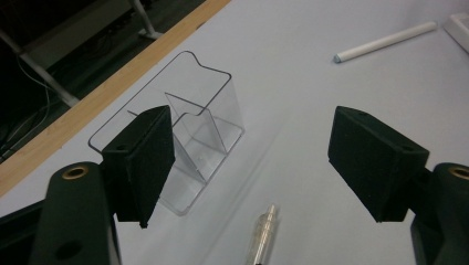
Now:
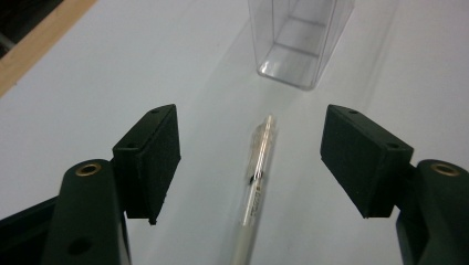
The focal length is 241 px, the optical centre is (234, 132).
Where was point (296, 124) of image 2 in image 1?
[298, 216]
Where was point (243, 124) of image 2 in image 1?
[248, 210]
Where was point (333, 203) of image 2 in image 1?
out of view
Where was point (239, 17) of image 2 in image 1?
[254, 105]
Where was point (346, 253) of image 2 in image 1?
out of view
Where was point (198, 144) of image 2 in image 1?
[205, 225]
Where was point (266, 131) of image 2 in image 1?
[267, 222]
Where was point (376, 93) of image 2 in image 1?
hidden
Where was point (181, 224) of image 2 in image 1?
out of view
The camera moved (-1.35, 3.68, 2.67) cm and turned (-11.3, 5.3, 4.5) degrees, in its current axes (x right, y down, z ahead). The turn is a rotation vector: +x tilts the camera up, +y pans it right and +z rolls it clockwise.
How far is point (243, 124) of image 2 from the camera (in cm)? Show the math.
In image 1: (248, 210)
Lens distortion: small
Without the rotation = (248, 210) rotated by (11.3, -5.3, -4.5) degrees = (230, 160)
Disparity in y = 160 − 124 = 36 px
Pixels from centre = 160 − 132 = 28 px
Depth = (focal length × move down − pixels from centre × move ahead) / disparity = (241 × 3.68 − 28 × 2.67) / 36 = (886.88 − 74.76) / 36 = 812.12 / 36 = 22.6 cm
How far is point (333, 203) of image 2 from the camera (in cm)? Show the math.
In image 1: out of view, so can't triangulate
Depth by eye ≈ 18.2 cm
